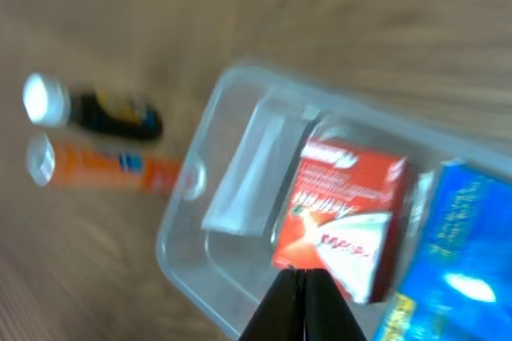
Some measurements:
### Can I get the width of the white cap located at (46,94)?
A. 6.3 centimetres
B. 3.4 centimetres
B.

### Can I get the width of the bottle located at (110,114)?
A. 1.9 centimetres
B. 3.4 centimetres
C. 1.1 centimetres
B.

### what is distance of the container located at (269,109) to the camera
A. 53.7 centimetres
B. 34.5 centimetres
B.

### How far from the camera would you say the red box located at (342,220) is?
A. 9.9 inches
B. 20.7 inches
A.

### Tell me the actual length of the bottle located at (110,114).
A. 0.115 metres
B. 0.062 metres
A.

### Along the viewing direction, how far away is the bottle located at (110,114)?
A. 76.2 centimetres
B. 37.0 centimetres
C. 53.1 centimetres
B.

